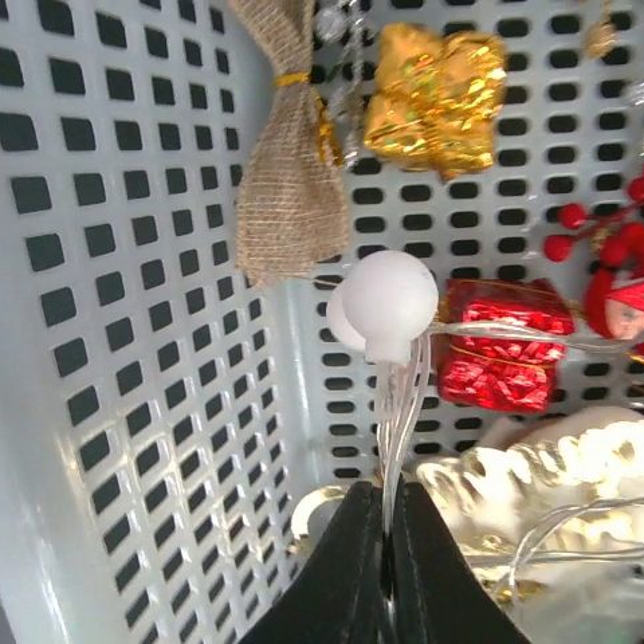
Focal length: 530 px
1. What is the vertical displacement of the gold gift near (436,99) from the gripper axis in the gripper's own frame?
6.5 cm up.
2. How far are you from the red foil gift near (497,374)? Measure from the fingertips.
~7.4 cm.
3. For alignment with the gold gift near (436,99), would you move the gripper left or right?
Right.
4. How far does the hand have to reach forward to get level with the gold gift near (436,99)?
~7.4 cm.
